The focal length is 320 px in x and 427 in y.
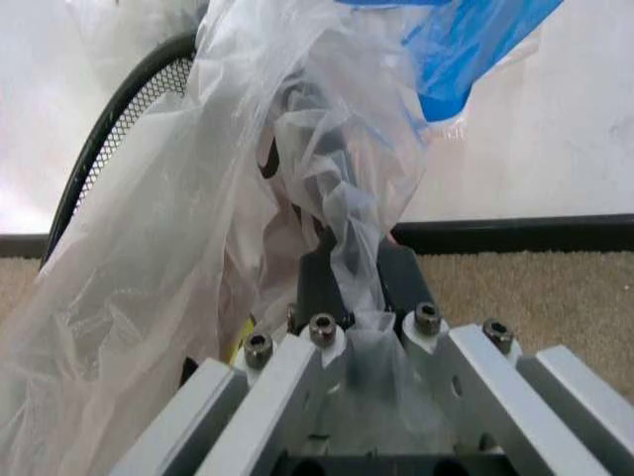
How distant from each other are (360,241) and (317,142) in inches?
1.28

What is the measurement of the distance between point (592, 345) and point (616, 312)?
0.05 metres

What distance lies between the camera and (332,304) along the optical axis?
0.10 metres

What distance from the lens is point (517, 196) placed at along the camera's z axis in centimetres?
41.2

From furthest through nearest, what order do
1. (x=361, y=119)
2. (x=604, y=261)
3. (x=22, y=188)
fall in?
1. (x=22, y=188)
2. (x=604, y=261)
3. (x=361, y=119)

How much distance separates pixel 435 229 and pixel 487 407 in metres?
0.41

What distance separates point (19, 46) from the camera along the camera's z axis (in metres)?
0.37

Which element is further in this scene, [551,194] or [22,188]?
[22,188]

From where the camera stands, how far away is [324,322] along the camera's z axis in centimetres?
9.2

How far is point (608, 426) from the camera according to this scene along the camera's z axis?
0.199 ft

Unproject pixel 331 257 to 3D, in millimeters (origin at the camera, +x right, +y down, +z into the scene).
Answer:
(6, 5, 116)

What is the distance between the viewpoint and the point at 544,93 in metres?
0.33

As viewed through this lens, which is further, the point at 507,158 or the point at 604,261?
the point at 604,261

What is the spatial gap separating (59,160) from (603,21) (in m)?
0.67

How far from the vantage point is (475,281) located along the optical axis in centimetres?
45.5

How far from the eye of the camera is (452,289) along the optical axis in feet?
1.50

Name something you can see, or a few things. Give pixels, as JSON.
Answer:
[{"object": "trash bin", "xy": [120, 128]}]

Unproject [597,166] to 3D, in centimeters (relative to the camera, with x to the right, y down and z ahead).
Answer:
(33.1, -6.4, 37.1)
